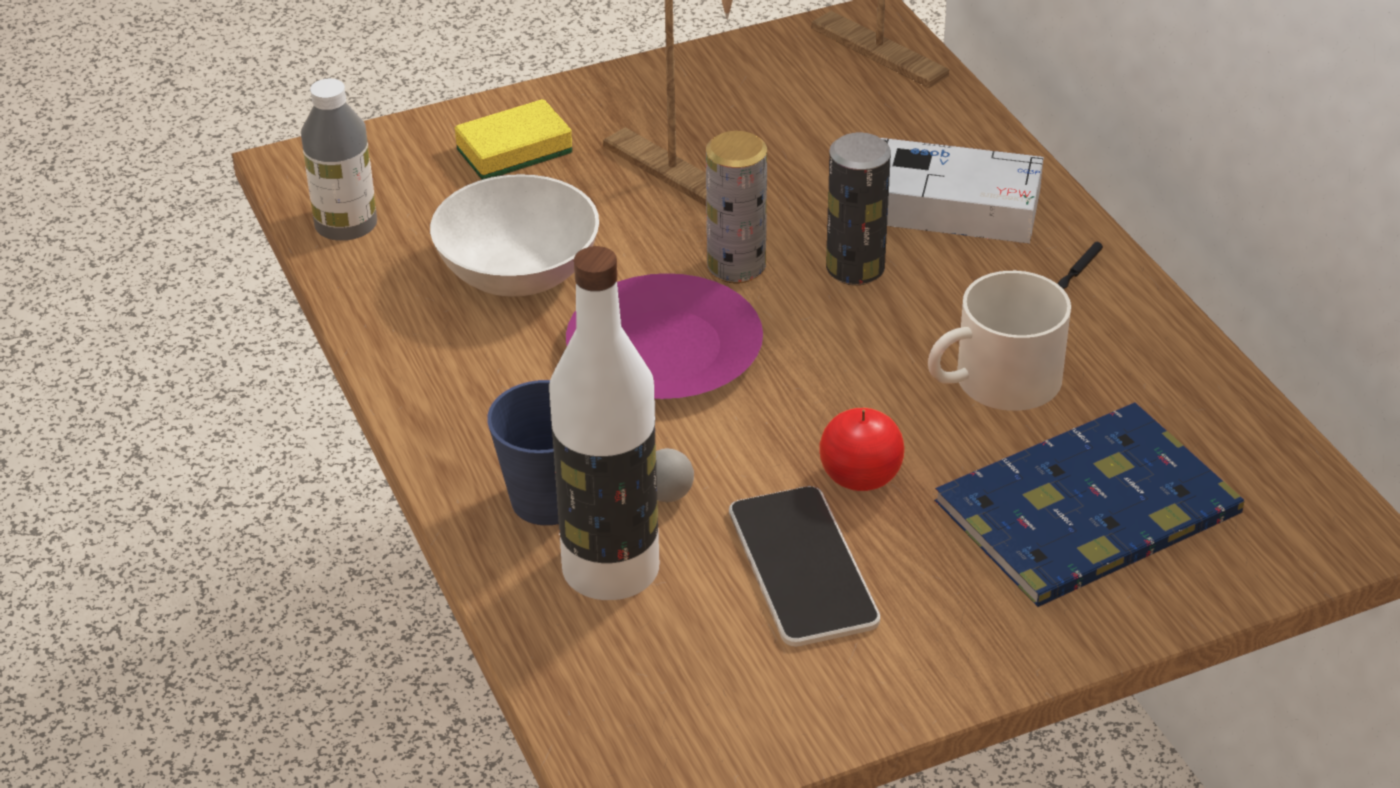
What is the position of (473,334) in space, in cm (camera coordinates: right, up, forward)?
(-19.8, 5.2, 203.1)

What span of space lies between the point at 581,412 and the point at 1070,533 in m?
0.415

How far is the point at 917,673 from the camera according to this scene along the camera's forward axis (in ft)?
5.661

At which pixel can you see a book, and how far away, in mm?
(1087, 503), 1841 mm

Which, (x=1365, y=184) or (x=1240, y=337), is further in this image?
(x=1240, y=337)

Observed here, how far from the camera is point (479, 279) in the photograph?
2.019 m

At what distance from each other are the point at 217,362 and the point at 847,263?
1.211 m

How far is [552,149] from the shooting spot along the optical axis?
222.2 centimetres

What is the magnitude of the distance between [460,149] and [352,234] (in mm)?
161

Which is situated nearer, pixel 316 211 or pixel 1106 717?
pixel 316 211

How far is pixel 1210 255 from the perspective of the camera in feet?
7.054

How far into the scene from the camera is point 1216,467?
189.2 centimetres

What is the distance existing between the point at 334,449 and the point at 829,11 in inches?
34.75

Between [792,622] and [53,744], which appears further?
[53,744]

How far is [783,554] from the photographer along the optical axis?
1.810m

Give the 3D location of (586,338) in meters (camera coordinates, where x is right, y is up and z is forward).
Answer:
(-0.080, 0.039, 1.647)

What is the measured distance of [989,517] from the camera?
1.830 metres

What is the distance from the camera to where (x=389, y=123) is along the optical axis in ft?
7.478

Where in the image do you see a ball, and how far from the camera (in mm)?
[673,475], 1840 mm
